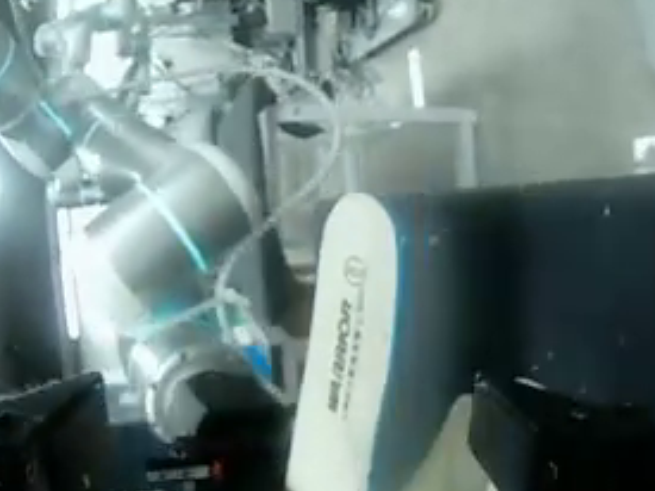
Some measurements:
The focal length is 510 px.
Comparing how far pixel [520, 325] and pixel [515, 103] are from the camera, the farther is pixel [515, 103].
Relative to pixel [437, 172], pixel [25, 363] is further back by 10.0 ft.
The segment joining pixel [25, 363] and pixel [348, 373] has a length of 19.3 ft.
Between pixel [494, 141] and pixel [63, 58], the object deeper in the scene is pixel [494, 141].
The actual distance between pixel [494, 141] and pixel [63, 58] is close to 4.2 ft.
